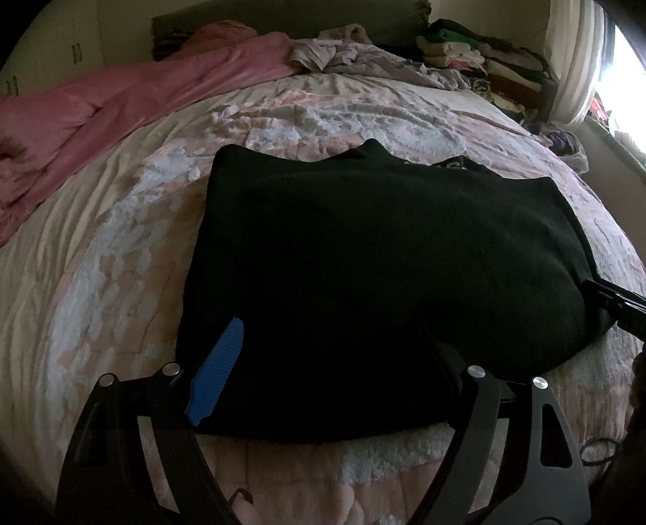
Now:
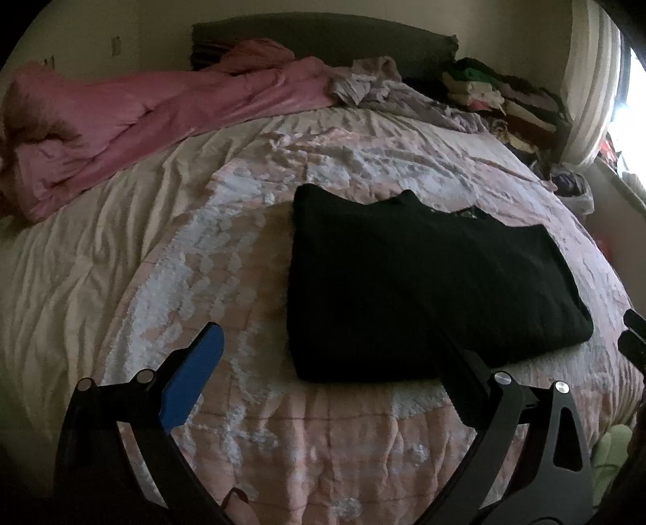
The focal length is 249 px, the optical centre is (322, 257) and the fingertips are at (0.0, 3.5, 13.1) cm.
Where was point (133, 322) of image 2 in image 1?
[51, 346]
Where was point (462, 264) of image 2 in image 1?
[453, 229]
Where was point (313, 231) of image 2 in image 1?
[226, 204]
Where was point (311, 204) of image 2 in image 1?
[229, 169]
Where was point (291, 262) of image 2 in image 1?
[193, 254]
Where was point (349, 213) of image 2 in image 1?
[283, 174]
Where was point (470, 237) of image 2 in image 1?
[464, 196]
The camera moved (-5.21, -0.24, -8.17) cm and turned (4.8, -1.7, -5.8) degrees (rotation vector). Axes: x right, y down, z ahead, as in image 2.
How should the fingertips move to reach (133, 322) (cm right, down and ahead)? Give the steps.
Same point in image 1: (51, 346)
Lens distortion: too large to triangulate
Estimated depth ~ 18.6 cm
Right of the camera ~ -18.5 cm
Down from the camera ~ 6.3 cm
Offset = (right, down, depth) - fingertips = (-18.5, 6.3, 18.6) - (0.0, 3.5, 13.1) = (-18.5, 2.8, 5.5) cm
If I closed now, would that point be between the fingertips? no
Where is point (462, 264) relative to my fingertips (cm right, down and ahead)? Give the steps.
Same point in image 1: (453, 229)
Lens distortion: too large to triangulate
Estimated depth ~ 25.1 cm
Right of the camera ~ 15.9 cm
Down from the camera ~ 0.7 cm
Offset = (right, down, depth) - fingertips = (15.9, 0.7, 25.1) - (0.0, 3.5, 13.1) = (15.9, -2.8, 12.0) cm
If I closed now, would that point be between the fingertips? no
